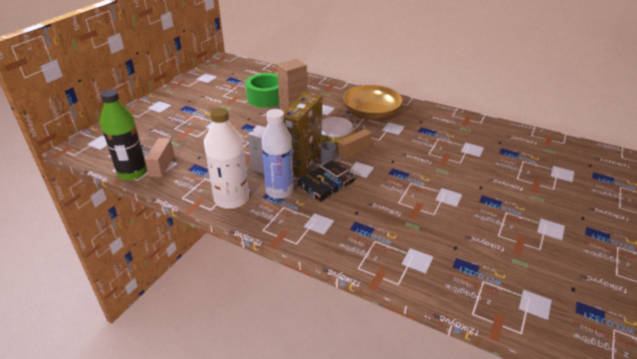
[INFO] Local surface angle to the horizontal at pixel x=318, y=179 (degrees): 0
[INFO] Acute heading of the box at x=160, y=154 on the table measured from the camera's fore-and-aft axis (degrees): 5
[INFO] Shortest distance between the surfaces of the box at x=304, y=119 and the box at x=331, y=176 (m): 0.019
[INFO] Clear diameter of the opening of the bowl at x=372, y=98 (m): 0.140
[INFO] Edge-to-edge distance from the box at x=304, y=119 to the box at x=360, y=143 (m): 0.038
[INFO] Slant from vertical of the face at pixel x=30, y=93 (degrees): 0
